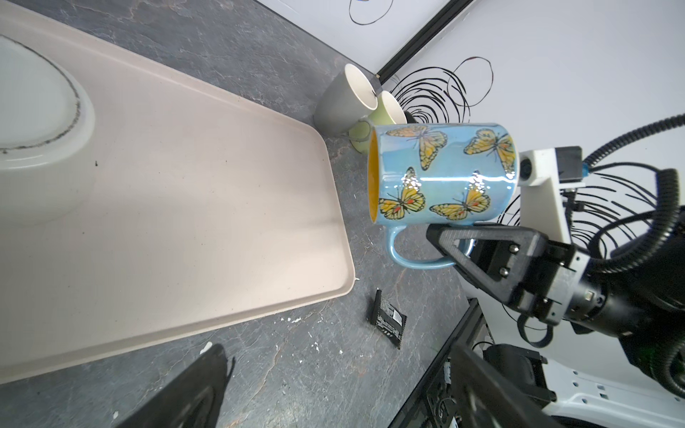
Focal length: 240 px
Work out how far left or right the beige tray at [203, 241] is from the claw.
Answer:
It's 137 millimetres to the left.
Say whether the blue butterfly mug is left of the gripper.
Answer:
No
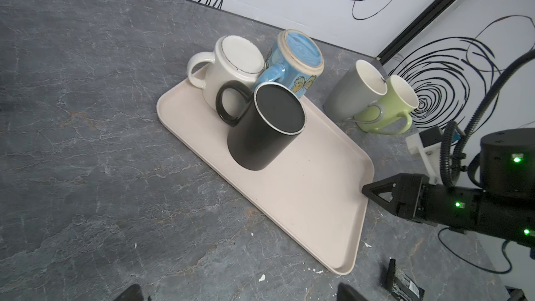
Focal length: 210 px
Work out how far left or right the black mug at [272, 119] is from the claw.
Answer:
It's 42 millimetres to the right.
